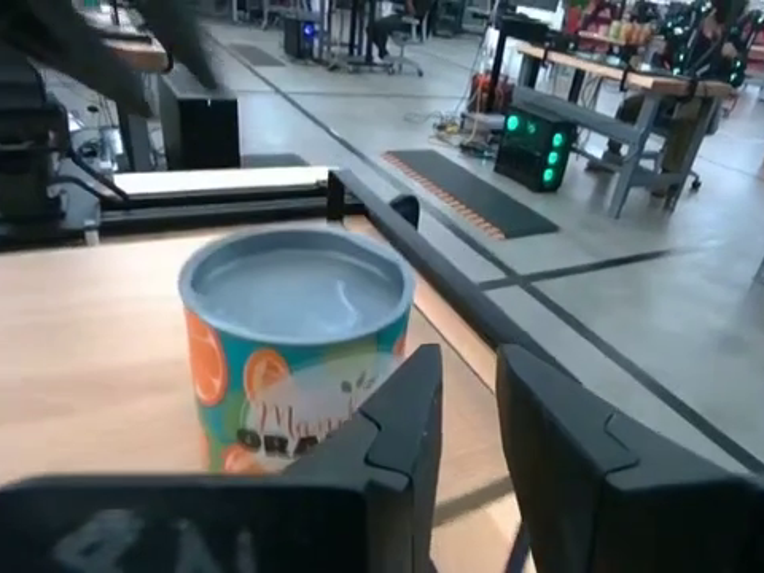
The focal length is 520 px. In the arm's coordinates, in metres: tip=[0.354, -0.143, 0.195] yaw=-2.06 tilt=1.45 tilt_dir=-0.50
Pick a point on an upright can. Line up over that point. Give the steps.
Upright can: at (293, 344)
Going straight down, the gripper lands at: (434, 567)
Error right in the picture: about -0.040 m
Error up in the picture: about 0.014 m
Picture right, in the arm's axes = (cos(yaw), sin(yaw)) = (cos(-2.06), sin(-2.06)) = (-0.470, -0.883)
Picture up, in the arm's axes = (-sin(yaw), cos(yaw)) = (0.883, -0.470)
Move = error right * picture right + error up * picture up = -0.040 * (-0.470, -0.883) + 0.014 * (0.883, -0.470) = (0.031, 0.029) m
New position = tip + move = (0.354, -0.143) + (0.031, 0.029) = (0.385, -0.114) m
Length of the move = sqrt(0.031^2 + 0.029^2) = 0.042 m
Lined up already (within 0.02 m)? 0.042 >= 0.02, so no
